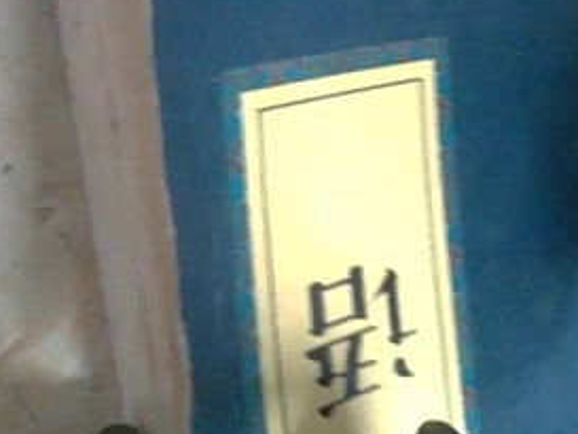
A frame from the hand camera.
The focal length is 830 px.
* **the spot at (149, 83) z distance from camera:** 9 cm.
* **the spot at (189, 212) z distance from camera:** 9 cm.
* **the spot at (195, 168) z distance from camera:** 9 cm.
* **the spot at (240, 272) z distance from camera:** 10 cm.
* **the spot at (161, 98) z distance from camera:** 9 cm.
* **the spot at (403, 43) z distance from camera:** 11 cm.
